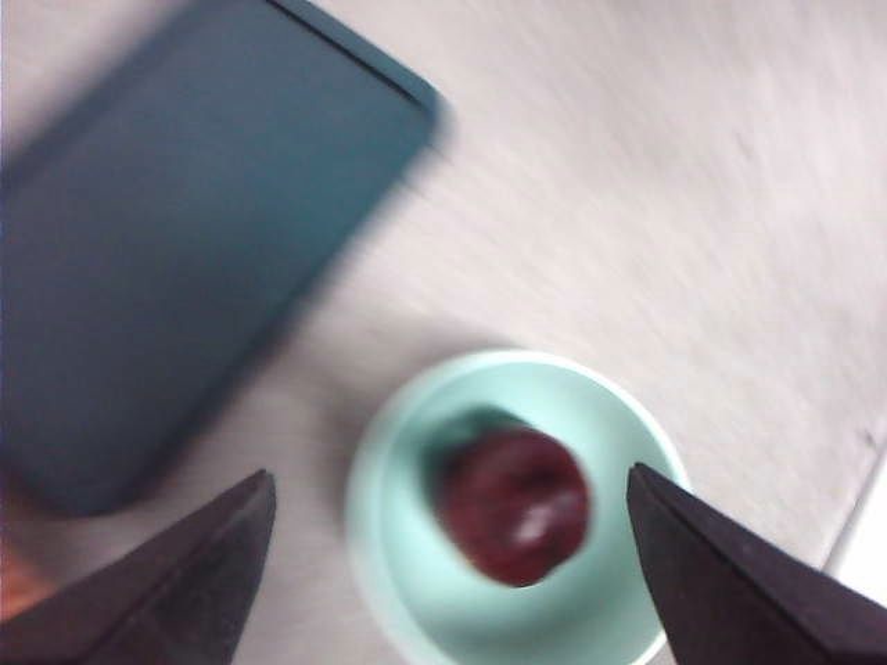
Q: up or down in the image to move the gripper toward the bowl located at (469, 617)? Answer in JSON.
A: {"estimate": "down"}
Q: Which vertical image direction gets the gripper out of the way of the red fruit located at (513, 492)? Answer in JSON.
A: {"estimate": "up"}
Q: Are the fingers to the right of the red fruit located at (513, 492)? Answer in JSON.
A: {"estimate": false}
